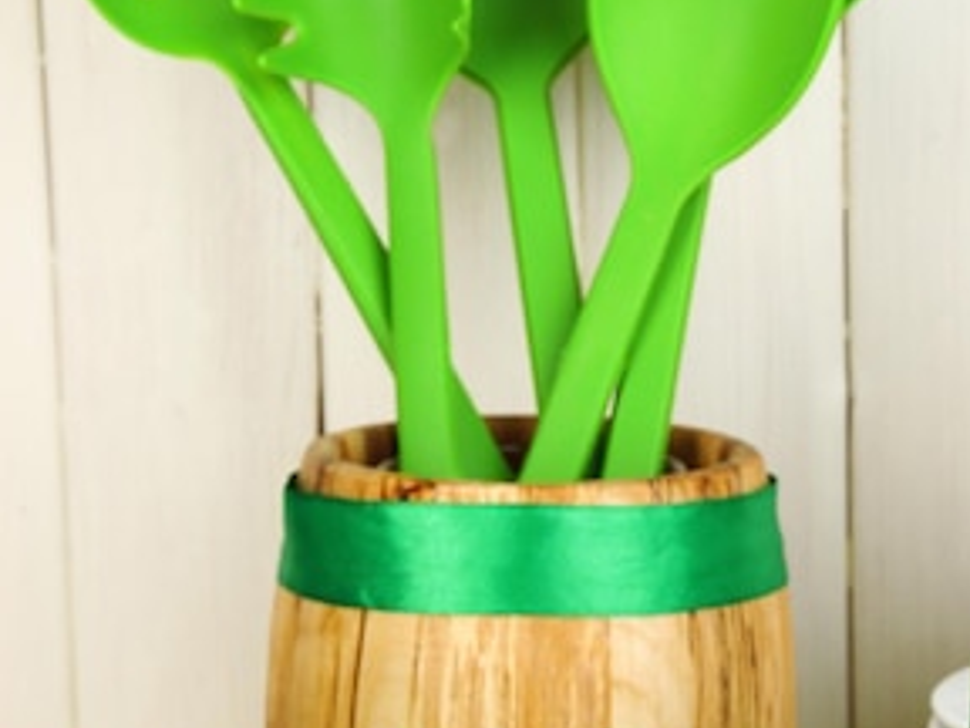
<question>closer one? the wooden utensil holder / point (210, 662)</question>
<answer>The wooden utensil holder</answer>
<question>Estimate the camera's range to the green ribbon on barrel seen at (530, 554).</question>
<answer>1.19 meters</answer>
<question>How much is the distance from the wooden utensil holder seen at (550, 648) to point (210, 662)?</question>
<answer>0.21 meters</answer>
<question>What's the distance to point (759, 291) from the camera position?</question>
<answer>1.35 meters</answer>
<question>How far away from the viewer does point (149, 79) sit?</question>
<answer>1.35 meters</answer>
